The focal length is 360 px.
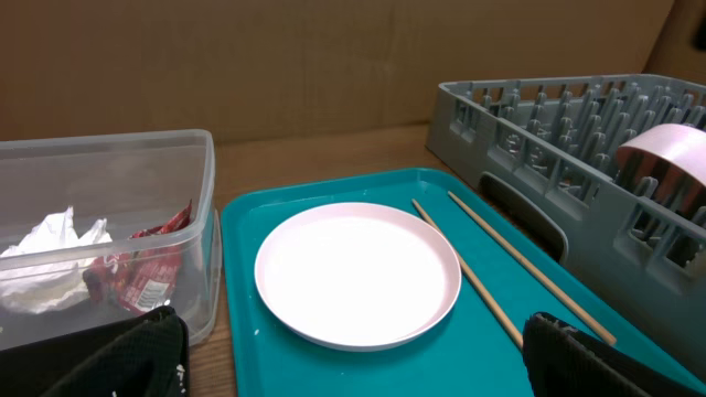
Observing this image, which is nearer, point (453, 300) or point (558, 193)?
point (453, 300)

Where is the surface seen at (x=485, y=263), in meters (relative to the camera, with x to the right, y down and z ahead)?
(0.135, 0.065, 0.366)

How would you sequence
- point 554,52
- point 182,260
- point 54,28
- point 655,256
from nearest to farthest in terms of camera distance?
point 182,260 < point 655,256 < point 54,28 < point 554,52

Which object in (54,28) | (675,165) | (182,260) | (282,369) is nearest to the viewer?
(182,260)

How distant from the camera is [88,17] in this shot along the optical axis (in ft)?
1.48

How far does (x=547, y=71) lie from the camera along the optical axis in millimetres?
719

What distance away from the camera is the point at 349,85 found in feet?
1.99

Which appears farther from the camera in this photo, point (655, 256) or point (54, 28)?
point (54, 28)

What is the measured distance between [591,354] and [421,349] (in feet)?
0.74

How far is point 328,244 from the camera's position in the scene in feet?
1.22

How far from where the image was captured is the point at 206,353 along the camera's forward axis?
0.888 ft

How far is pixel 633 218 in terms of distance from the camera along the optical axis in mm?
302

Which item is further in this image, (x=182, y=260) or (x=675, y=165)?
(x=675, y=165)

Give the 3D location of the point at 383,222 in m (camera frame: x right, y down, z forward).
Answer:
(0.032, 0.025, 0.399)

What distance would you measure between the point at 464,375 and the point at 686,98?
0.70 m

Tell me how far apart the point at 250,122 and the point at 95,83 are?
0.21 metres

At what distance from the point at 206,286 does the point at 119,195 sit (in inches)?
7.35

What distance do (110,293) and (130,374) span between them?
195 mm

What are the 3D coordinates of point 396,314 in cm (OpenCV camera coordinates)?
(3.5, 9.7, 30.0)

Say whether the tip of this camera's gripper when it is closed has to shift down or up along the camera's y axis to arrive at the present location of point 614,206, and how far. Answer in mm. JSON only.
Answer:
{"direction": "up", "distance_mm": 27}

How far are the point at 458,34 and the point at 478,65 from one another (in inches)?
2.98

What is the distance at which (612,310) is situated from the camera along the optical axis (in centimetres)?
30.1

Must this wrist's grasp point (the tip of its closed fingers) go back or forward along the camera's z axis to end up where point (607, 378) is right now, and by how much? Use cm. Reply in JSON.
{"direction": "back", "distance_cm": 3.0}

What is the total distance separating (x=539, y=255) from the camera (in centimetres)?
36.2

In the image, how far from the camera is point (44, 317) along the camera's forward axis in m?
0.23

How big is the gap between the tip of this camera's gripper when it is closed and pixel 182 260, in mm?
179

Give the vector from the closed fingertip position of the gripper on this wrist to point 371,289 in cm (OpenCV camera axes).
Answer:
(1.6, 4.8, 22.8)
